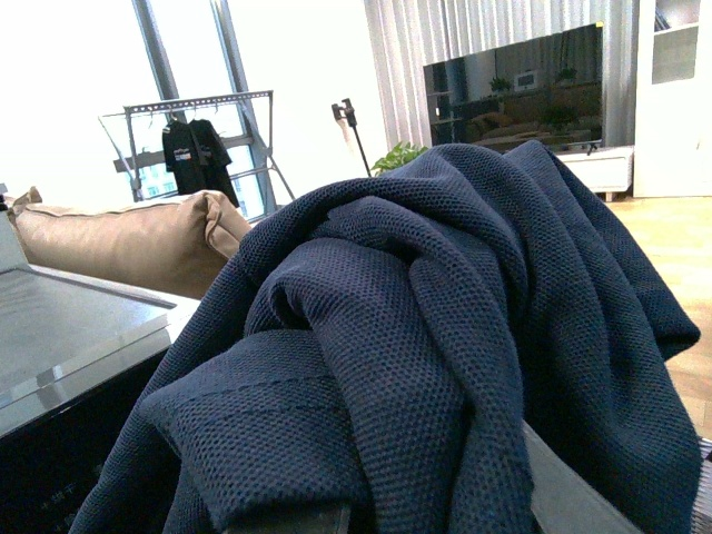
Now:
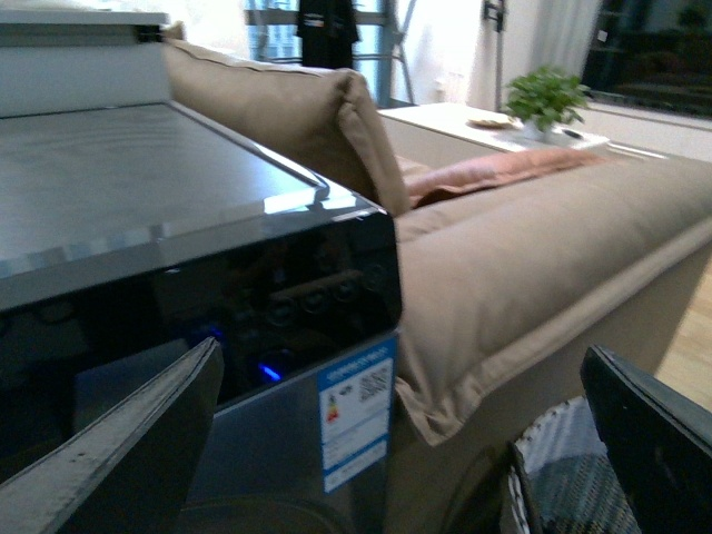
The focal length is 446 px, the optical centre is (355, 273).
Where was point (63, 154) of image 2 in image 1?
out of view
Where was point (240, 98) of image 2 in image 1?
[107, 243]
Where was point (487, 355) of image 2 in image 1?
hidden
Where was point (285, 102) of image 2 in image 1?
[151, 236]
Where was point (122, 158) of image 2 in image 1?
out of view
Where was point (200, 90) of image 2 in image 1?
[66, 245]
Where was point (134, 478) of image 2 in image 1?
on the gripper
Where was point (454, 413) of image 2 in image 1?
hidden
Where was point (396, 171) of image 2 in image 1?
hidden
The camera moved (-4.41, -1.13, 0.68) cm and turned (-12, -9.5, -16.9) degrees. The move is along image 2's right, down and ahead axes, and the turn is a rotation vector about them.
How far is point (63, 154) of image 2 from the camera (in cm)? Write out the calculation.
In image 1: out of view, so can't triangulate
Estimated depth ≈ 43.5 cm
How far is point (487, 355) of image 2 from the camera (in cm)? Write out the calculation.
In image 1: hidden, so can't triangulate
Estimated depth ≈ 47.6 cm
